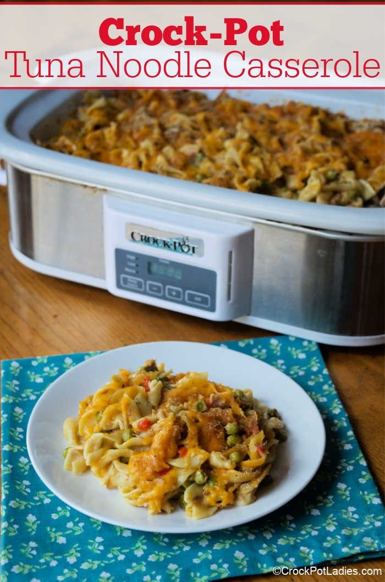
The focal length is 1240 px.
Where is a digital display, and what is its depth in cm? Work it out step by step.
Pixel: (164, 271)
Endpoints: (147, 265), (181, 275)
Apparent size = sqrt((181 - 147)^2 + (275 - 265)^2) = 35 px
Actual size ≈ 3.4 cm
Depth = focal length * actual size / apparent size = 1240 * 3.4 / 35 = 120.5 cm
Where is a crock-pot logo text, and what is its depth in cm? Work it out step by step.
Pixel: (165, 240)
Endpoints: (126, 232), (202, 249)
Apparent size = sqrt((202 - 126)^2 + (249 - 232)^2) = 78 px
Actual size ≈ 7.4 cm
Depth = focal length * actual size / apparent size = 1240 * 7.4 / 78 = 117.6 cm
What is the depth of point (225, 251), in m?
1.15
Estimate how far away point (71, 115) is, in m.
1.38
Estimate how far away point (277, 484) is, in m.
1.00
